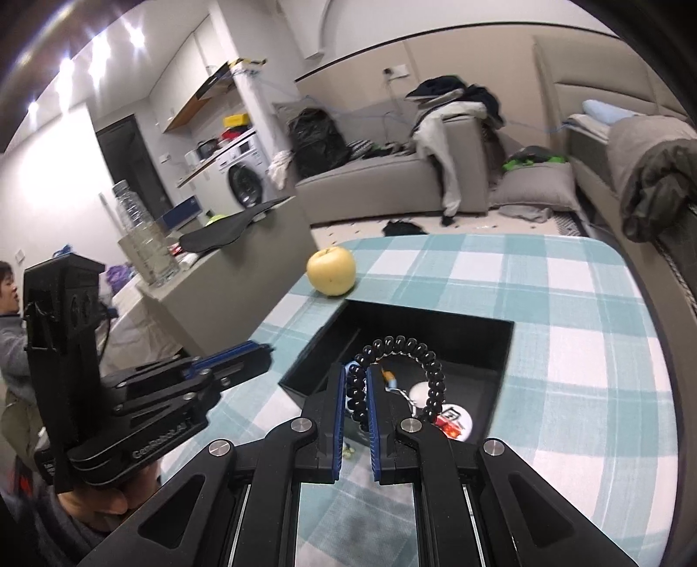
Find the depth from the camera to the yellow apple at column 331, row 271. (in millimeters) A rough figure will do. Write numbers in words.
Three hundred eighty-five millimetres.
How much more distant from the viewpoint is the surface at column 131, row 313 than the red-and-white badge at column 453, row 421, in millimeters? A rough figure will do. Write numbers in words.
Three hundred seventy-five millimetres.
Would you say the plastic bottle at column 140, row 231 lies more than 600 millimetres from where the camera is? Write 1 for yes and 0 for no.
0
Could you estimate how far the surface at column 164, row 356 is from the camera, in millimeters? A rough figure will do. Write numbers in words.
Six hundred eighty-six millimetres.
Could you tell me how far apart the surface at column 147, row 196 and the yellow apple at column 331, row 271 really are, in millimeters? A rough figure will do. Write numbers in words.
Three thousand four hundred seventy-one millimetres.
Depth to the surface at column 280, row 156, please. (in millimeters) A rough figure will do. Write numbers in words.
One thousand five hundred ten millimetres.
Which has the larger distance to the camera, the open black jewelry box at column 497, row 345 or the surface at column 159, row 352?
The surface at column 159, row 352.
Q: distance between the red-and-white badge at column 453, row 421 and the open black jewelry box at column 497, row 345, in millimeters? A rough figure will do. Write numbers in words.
Seventy-seven millimetres.
